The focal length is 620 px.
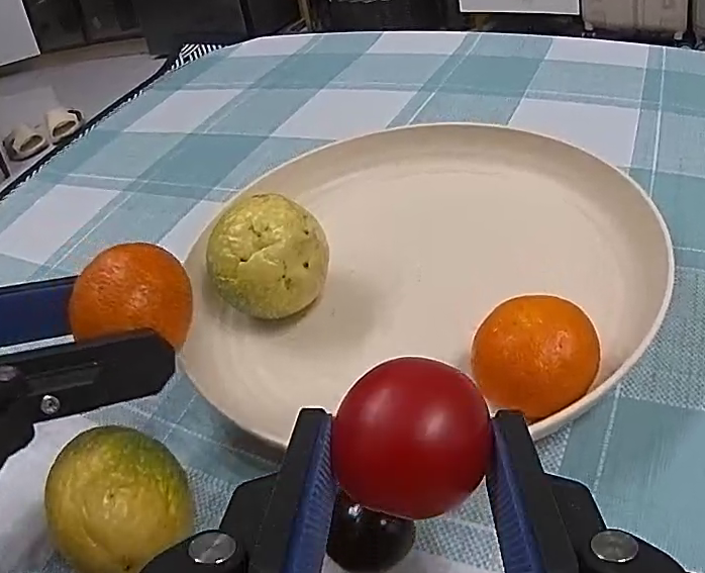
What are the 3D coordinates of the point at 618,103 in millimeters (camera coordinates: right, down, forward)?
(164, -114, 348)

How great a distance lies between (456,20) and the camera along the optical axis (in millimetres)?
1678

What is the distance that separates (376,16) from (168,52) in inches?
34.18

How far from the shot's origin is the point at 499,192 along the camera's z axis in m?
0.28

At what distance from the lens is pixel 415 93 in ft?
1.33

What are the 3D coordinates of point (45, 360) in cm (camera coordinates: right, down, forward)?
(-7.8, 1.9, 14.3)

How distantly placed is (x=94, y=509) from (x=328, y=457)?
82 mm

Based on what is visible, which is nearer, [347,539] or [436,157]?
[347,539]

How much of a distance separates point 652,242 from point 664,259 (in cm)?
1.5

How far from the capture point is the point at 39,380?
141 mm

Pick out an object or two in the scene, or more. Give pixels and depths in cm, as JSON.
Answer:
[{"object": "tomato", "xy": [409, 439], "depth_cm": 10.6}]

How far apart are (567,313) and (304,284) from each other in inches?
3.82

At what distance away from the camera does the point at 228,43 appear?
6.480 ft

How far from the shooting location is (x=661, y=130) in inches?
12.49

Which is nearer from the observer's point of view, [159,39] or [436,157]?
[436,157]

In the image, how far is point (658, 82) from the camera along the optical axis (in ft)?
1.19

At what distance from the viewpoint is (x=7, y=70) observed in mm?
2795

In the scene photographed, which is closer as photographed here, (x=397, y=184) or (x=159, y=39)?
(x=397, y=184)
